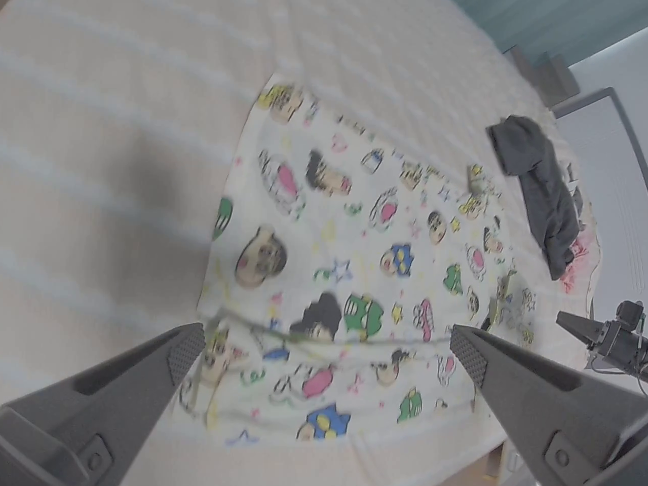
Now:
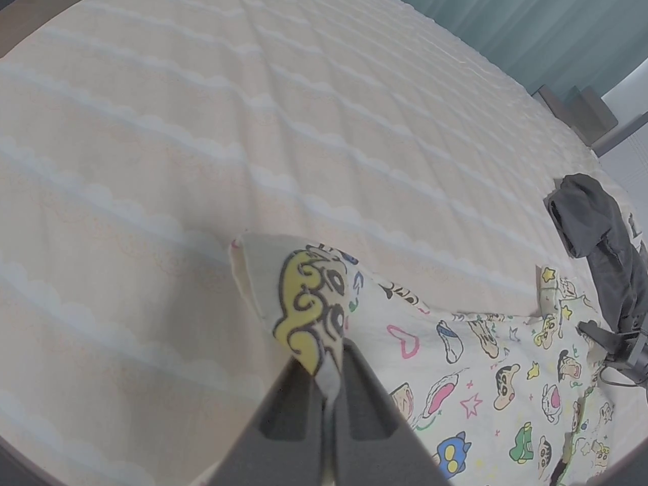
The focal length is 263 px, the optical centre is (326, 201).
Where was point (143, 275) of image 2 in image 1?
[212, 104]
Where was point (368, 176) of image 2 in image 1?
[349, 73]
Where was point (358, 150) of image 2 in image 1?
[344, 56]
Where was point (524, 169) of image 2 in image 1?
[473, 100]
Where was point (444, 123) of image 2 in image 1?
[409, 51]
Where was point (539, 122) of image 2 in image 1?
[499, 72]
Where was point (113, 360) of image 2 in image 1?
[192, 150]
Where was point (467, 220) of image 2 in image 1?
[416, 117]
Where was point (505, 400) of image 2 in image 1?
[437, 236]
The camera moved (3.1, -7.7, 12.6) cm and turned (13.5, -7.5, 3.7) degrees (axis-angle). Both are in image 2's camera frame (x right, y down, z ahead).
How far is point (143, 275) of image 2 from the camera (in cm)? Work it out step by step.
Match in image 1: (212, 104)
Lens distortion: too large to triangulate
Estimated depth ≈ 14.2 cm
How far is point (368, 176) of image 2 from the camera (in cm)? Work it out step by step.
Match in image 1: (349, 73)
Lens distortion: too large to triangulate
Estimated depth ≈ 25.9 cm
